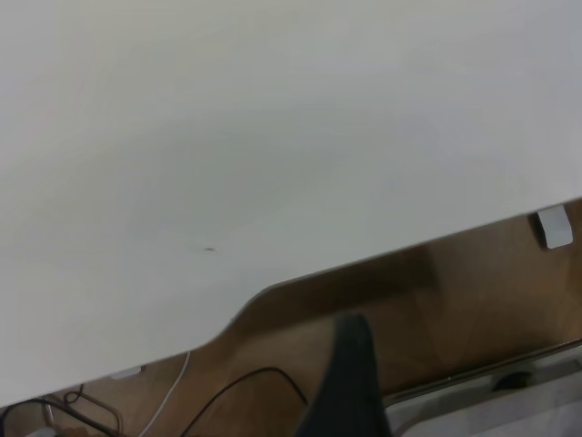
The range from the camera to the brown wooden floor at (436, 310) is 47.4in.
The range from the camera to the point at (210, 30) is 16.5in.
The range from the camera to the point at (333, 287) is 48.2in.
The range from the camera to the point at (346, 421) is 3.5in.
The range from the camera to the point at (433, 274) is 48.2in.
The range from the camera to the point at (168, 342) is 14.0in.
